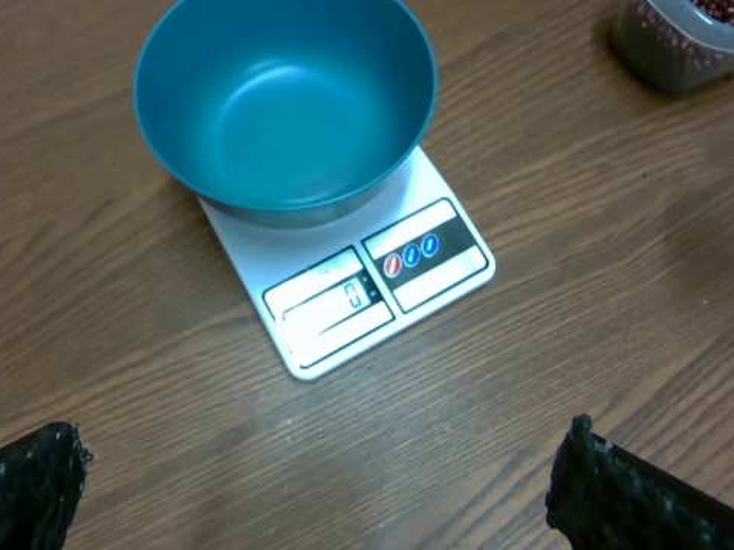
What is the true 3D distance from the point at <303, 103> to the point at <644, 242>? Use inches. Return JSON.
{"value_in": 10.1}

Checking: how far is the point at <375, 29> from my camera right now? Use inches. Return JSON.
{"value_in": 12.3}

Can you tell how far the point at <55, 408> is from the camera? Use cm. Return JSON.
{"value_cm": 29.8}

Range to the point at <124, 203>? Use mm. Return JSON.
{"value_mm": 349}

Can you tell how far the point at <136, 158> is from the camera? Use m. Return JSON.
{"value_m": 0.362}

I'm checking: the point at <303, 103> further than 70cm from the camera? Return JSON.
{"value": false}

